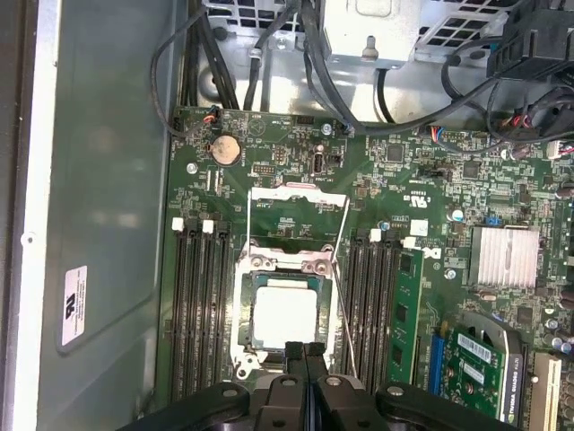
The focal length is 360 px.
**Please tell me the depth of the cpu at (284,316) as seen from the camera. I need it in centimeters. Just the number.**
25.2

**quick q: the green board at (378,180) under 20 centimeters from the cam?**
Nope

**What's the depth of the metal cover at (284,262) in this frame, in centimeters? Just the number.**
25.3

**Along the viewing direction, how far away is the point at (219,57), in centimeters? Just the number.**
26.0

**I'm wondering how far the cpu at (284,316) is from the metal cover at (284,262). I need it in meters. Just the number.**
0.038

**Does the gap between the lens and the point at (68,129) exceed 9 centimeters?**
Yep

